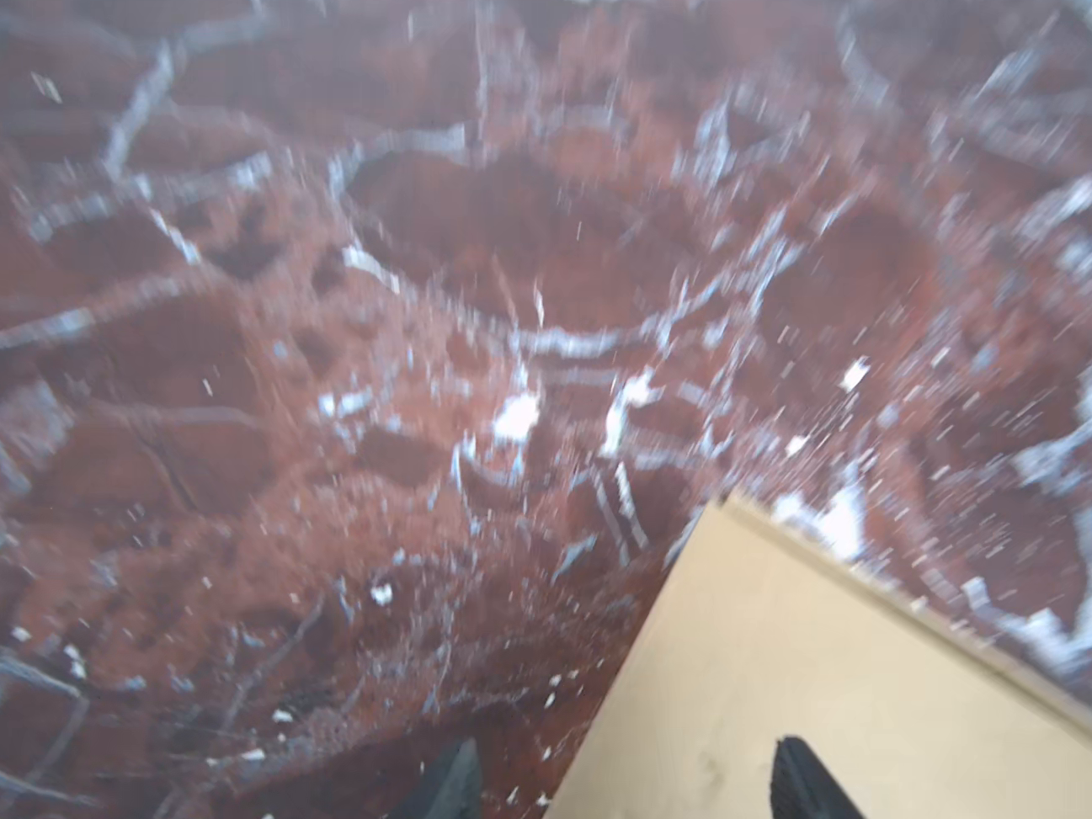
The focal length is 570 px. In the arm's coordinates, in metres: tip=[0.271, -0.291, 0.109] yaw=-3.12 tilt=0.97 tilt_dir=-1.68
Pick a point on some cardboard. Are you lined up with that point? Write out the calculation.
Cardboard: pixel (760, 608)
Where the gripper would land if lowered vertically: (588, 769)
Offset right in the picture ~ 0.048 m
Offset up in the picture ~ 0.038 m
Picture right, in the arm's axes = (cos(yaw), sin(yaw)) = (cos(-3.12), sin(-3.12)) = (-1.000, -0.022)
Picture up, in the arm's axes = (-sin(yaw), cos(yaw)) = (0.022, -1.000)
Move = offset right * picture right + offset up * picture up = 0.048 * (-1.000, -0.022) + 0.038 * (0.022, -1.000) = (-0.047, -0.039) m
New position = tip + move = (0.271, -0.291) + (-0.047, -0.039) = (0.224, -0.330) m
Distance to move = sqrt((-0.047)**2 + (-0.039)**2) = 0.061 m
Lined up (within 0.02 m)? 0.061 >= 0.02, so no
